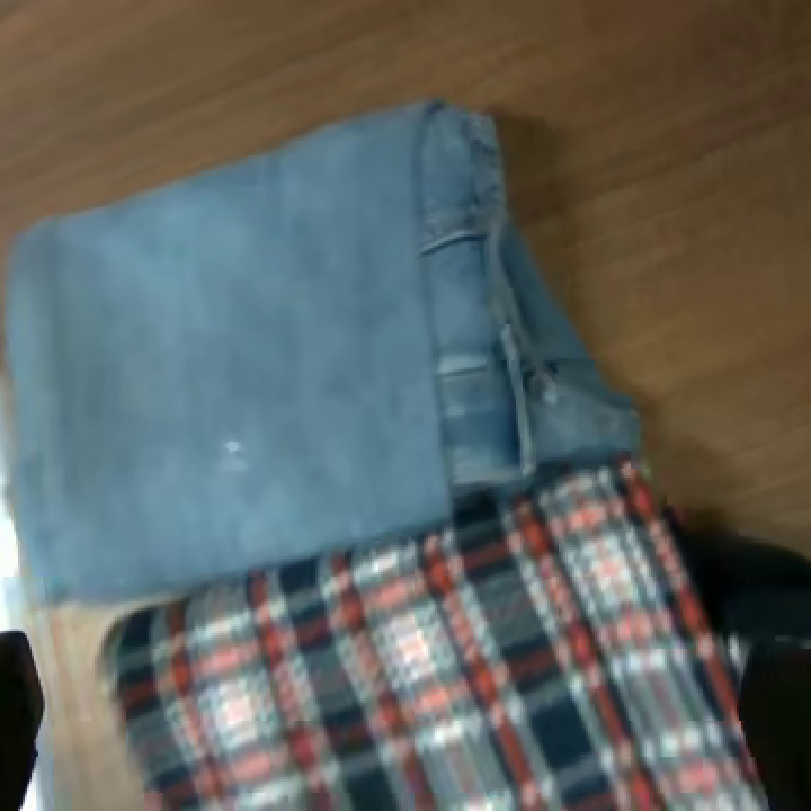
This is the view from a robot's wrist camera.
Before approaching the plaid shirt @ (x=438, y=674), the arm must first move 10 mm right and 120 mm down.
